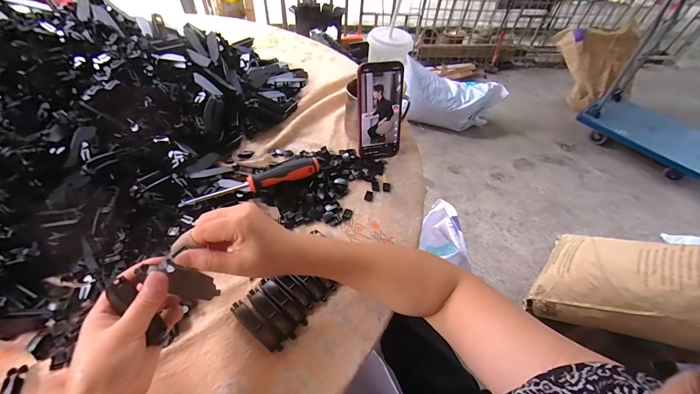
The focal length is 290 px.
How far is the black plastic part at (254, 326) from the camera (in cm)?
34.0
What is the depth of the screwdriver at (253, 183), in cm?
44.6
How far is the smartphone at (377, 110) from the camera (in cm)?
50.2
